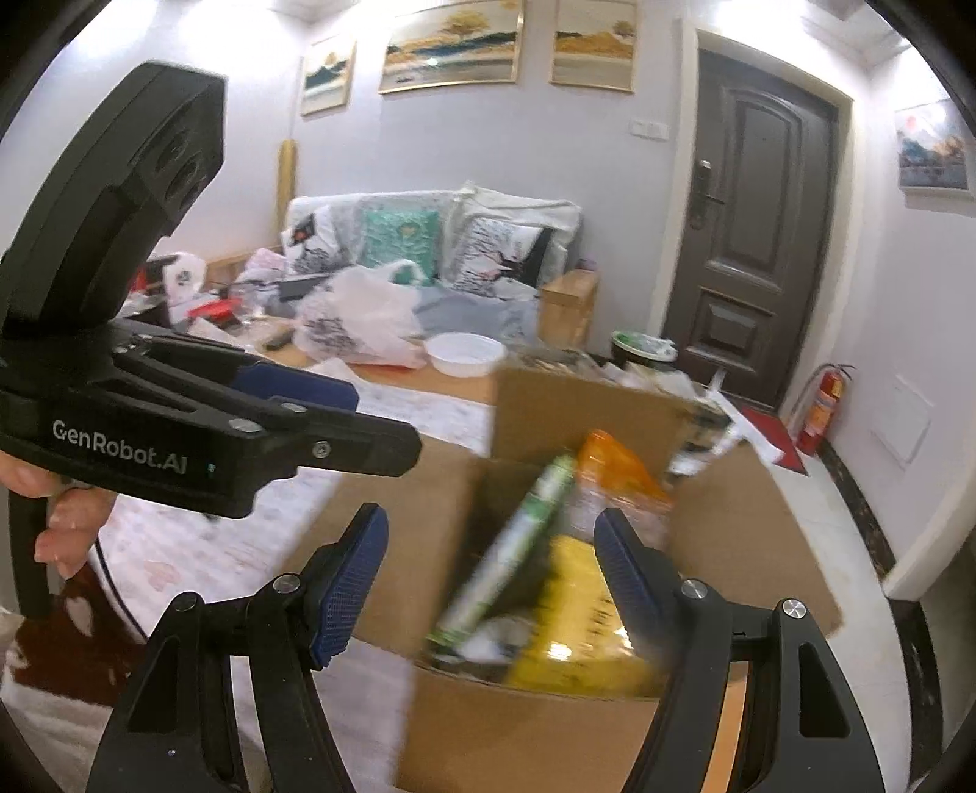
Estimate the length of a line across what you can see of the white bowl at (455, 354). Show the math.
True size: about 12.9 cm
Edge pixels: (429, 355), (505, 355)
Apparent size = 505 - 429 = 76 px
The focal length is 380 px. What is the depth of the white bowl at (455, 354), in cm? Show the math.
Distance = focal length * true size / apparent size = 380 * 12.9 / 76 = 64.5 cm
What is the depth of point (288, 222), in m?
1.859
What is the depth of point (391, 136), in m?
1.583
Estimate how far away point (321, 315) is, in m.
0.560
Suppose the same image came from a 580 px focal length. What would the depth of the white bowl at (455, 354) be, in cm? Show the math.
Distance = focal length * true size / apparent size = 580 * 12.9 / 76 = 98.4 cm
